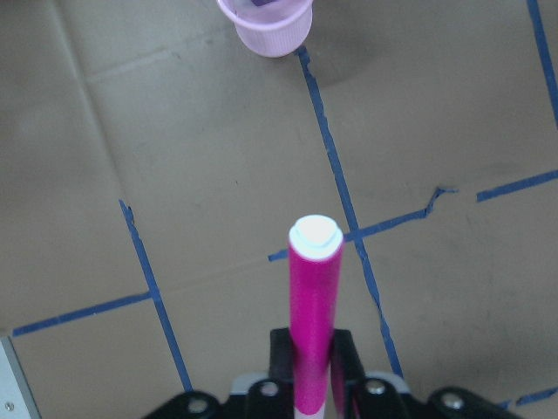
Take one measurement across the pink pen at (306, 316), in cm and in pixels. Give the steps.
True size ≈ 1.4 cm
Edge pixels: (290, 316), (334, 316)
Size in pixels = 334 - 290 = 44 px
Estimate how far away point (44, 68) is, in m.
0.44
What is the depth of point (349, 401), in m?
0.12
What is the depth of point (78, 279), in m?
0.47
